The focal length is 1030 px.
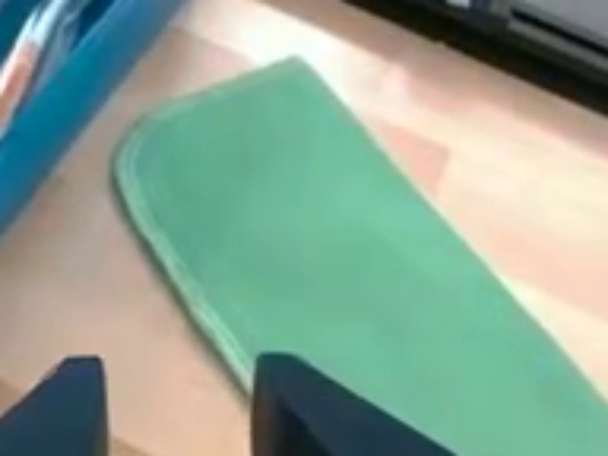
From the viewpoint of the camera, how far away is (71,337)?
0.302 meters

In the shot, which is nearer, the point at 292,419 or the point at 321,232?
the point at 292,419

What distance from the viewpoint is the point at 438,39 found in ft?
1.382

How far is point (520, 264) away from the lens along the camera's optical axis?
1.203ft

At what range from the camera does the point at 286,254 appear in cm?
33.9

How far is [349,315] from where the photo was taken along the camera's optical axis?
1.093 feet

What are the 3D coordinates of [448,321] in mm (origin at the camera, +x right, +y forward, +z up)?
(44, 342, -30)

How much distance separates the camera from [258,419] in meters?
0.100

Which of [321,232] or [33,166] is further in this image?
[321,232]

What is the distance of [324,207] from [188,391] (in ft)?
0.283

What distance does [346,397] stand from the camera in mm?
95

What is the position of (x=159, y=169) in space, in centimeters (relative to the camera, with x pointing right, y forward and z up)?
(-4.9, 34.5, 2.0)

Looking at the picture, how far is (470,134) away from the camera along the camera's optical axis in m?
0.397

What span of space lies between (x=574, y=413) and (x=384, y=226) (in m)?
0.083

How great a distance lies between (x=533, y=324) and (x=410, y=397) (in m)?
0.055

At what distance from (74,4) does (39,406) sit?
0.295 meters

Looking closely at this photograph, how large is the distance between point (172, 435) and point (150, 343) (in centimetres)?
3.0

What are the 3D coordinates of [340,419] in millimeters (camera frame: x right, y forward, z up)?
(3, 89, -16)

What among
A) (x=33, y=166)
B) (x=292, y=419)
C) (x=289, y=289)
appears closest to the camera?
(x=292, y=419)

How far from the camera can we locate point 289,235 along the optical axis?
1.129ft

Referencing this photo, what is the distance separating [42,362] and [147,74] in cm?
12.4

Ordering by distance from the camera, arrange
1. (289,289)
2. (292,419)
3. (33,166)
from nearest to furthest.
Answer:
1. (292,419)
2. (33,166)
3. (289,289)
